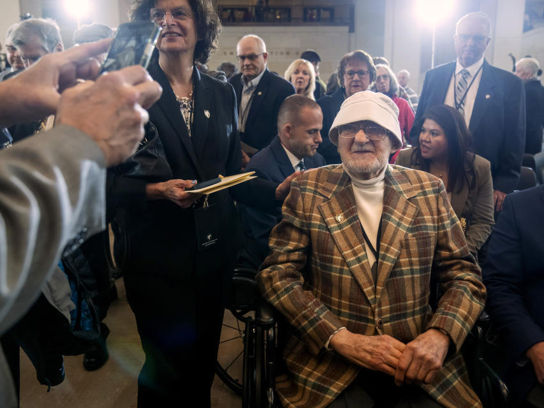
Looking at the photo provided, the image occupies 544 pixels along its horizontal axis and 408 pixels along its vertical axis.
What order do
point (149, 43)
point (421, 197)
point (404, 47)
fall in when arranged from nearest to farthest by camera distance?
point (149, 43)
point (421, 197)
point (404, 47)

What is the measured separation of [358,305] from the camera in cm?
165

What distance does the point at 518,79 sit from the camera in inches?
132

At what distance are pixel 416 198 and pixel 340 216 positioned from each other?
34 cm

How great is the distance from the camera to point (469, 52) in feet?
11.3

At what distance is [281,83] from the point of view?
144 inches

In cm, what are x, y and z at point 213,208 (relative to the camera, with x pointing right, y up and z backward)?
(-24, -2, -166)

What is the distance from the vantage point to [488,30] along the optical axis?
3.46 metres

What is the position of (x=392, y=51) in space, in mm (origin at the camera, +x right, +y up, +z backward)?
(3540, 4475, -12072)

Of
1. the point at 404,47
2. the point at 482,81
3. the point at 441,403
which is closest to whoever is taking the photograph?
the point at 441,403

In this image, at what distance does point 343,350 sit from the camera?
4.97ft

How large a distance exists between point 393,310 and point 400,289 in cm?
9

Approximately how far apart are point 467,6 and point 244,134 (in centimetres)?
1057

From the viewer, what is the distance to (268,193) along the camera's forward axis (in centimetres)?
226

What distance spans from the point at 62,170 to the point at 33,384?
2.55 metres

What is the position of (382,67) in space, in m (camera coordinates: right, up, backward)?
(1.39, 1.72, -5.15)

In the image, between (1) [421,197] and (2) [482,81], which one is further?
(2) [482,81]

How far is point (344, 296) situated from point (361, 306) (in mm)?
76

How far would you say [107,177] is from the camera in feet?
5.09

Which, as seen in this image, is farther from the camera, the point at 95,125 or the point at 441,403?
the point at 441,403

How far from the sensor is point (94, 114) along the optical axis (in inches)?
24.1

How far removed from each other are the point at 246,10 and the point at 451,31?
21.4 feet

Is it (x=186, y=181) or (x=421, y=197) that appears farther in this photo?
(x=421, y=197)
